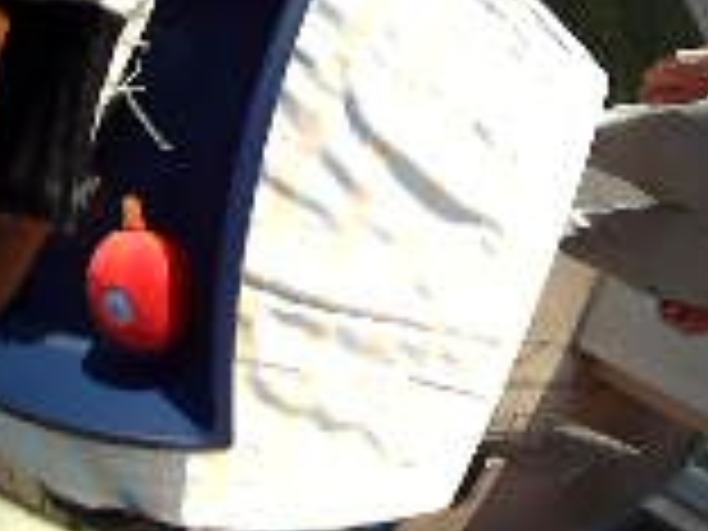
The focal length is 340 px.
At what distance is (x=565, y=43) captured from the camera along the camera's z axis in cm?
31.0

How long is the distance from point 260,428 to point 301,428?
42 millimetres

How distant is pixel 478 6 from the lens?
10.73 inches

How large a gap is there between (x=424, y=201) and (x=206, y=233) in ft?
0.64

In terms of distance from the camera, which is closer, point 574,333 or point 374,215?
point 374,215

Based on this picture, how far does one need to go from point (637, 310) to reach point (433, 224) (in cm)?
161.5

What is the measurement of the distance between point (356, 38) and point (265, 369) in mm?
304

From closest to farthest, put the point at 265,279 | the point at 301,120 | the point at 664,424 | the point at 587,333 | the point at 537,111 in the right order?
the point at 301,120, the point at 265,279, the point at 537,111, the point at 587,333, the point at 664,424

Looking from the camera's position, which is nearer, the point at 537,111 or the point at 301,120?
the point at 301,120

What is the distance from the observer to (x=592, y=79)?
339 mm

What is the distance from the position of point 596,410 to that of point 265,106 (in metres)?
2.62

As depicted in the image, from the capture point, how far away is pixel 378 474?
0.41 m

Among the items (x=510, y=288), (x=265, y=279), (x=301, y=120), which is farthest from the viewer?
(x=510, y=288)

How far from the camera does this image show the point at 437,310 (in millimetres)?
367

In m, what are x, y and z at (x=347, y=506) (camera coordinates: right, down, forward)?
(-0.030, 0.310, 0.411)

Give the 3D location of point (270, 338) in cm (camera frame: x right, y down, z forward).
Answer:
(-7.6, 6.5, 32.0)

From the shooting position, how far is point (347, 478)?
0.40 metres

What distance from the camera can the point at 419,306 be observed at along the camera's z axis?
35.8 centimetres

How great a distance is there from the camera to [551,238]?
0.39 metres

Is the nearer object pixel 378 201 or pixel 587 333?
pixel 378 201

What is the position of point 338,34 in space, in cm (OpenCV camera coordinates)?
(-2.6, -19.1, 25.5)

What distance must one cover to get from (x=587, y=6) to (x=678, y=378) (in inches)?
72.98

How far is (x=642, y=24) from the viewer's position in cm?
115.1
